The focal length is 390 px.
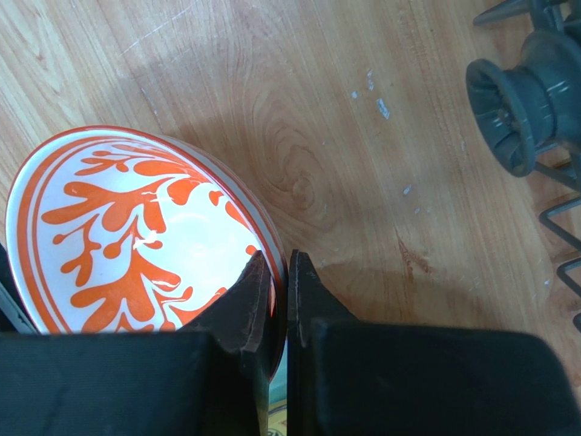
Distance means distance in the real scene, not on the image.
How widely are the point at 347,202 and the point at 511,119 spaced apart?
0.330ft

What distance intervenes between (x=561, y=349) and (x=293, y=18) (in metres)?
0.21

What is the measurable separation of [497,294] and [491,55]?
111mm

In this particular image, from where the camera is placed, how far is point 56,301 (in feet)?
0.49

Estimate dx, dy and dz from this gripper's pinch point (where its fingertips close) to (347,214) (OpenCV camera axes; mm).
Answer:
(32, -18, 35)

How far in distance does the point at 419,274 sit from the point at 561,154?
0.259ft

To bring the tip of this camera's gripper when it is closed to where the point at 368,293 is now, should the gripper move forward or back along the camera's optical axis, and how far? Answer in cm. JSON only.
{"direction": "forward", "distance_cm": 5.0}

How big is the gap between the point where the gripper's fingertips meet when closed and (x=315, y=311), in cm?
6.3

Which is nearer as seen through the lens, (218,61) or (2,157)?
(218,61)

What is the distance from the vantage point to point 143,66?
6.59 inches

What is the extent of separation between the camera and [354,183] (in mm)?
179

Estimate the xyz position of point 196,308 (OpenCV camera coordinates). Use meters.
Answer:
(-0.041, 0.039, 0.167)

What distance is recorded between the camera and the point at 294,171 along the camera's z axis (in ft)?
0.59

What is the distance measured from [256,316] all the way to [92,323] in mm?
105

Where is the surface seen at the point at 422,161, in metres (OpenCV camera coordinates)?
(0.058, -0.025, 0.173)

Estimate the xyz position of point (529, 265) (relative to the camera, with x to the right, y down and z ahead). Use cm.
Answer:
(11.3, 2.2, 18.7)

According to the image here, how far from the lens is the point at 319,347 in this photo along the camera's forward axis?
35mm

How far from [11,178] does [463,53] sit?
219mm

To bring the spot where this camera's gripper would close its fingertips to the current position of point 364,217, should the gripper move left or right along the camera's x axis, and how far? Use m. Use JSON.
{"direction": "right", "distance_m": 0.040}

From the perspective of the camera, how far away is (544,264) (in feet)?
0.61

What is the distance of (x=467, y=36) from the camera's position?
15.3 cm

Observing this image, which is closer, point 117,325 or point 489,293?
point 117,325

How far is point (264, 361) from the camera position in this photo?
0.09 metres

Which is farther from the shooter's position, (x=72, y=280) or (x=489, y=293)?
(x=489, y=293)

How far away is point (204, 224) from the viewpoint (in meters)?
0.16
